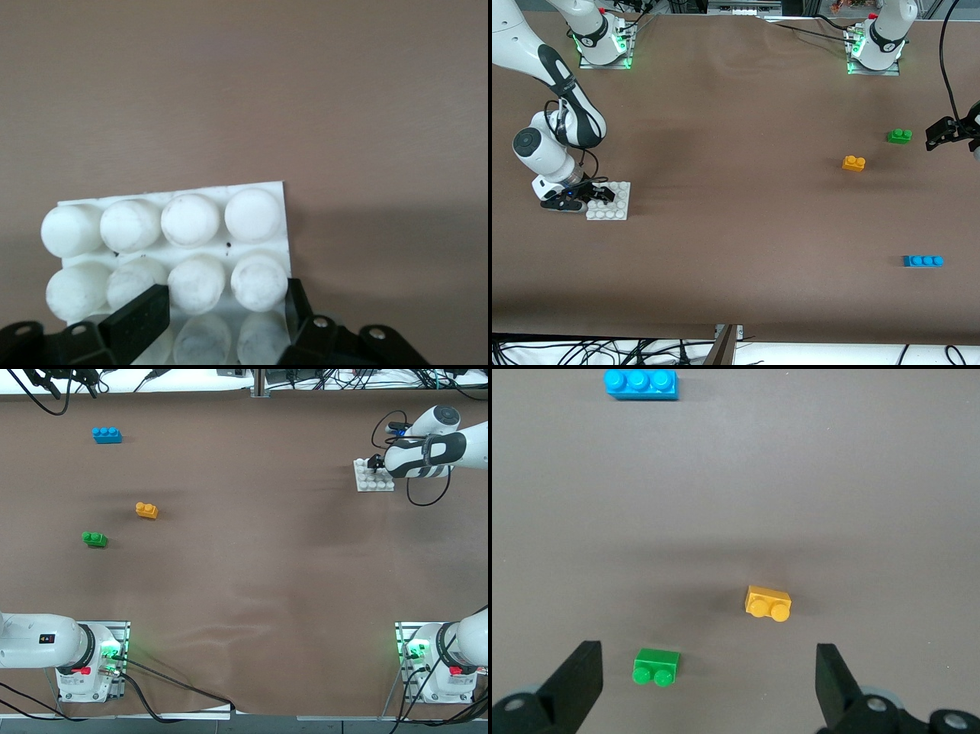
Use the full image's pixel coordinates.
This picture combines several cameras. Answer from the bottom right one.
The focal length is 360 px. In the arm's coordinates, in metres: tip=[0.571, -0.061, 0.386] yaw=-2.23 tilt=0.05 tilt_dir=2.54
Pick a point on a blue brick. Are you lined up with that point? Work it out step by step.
Blue brick: at (641, 382)
Where the gripper would land: (726, 518)
Offset right in the image ≈ -0.108 m
Offset up in the image ≈ 0.191 m
Image right, in the arm's axes = (cos(yaw), sin(yaw)) = (cos(-2.23), sin(-2.23)) = (-0.612, -0.790)
Image up, in the arm's axes = (-sin(yaw), cos(yaw)) = (0.790, -0.612)
Move = offset right × image right + offset up × image up = -0.108 × (-0.612, -0.790) + 0.191 × (0.790, -0.612) = (0.217, -0.032) m
Goal = tip + move = (0.571, -0.061) + (0.217, -0.032) = (0.788, -0.093) m
Distance to move = √(0.217² + (-0.032)²) = 0.219 m
Lined up (within 0.02 m)? 0.219 ≥ 0.02, so no
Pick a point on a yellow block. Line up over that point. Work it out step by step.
Yellow block: at (768, 604)
Where the gripper would land: (726, 518)
Offset right in the image ≈ 0.060 m
Offset up in the image ≈ -0.119 m
Image right, in the arm's axes = (cos(yaw), sin(yaw)) = (cos(-2.23), sin(-2.23)) = (-0.612, -0.790)
Image up, in the arm's axes = (-sin(yaw), cos(yaw)) = (0.790, -0.612)
Move = offset right × image right + offset up × image up = 0.060 × (-0.612, -0.790) + (-0.119) × (0.790, -0.612) = (-0.131, 0.025) m
Goal = tip + move = (0.571, -0.061) + (-0.131, 0.025) = (0.440, -0.036) m
Distance to move = √((-0.131)² + 0.025²) = 0.133 m
Lined up to begin with (within 0.02 m)? 0.133 ≥ 0.02, so no
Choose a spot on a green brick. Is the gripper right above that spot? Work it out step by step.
Green brick: at (656, 667)
Where the gripper would land: (726, 518)
Offset right in the image ≈ -0.107 m
Offset up in the image ≈ -0.212 m
Image right, in the arm's axes = (cos(yaw), sin(yaw)) = (cos(-2.23), sin(-2.23)) = (-0.612, -0.790)
Image up, in the arm's axes = (-sin(yaw), cos(yaw)) = (0.790, -0.612)
Move = offset right × image right + offset up × image up = -0.107 × (-0.612, -0.790) + (-0.212) × (0.790, -0.612) = (-0.102, 0.214) m
Goal = tip + move = (0.571, -0.061) + (-0.102, 0.214) = (0.469, 0.153) m
Distance to move = √((-0.102)² + 0.214²) = 0.237 m
Lined up (within 0.02 m)? 0.237 ≥ 0.02, so no
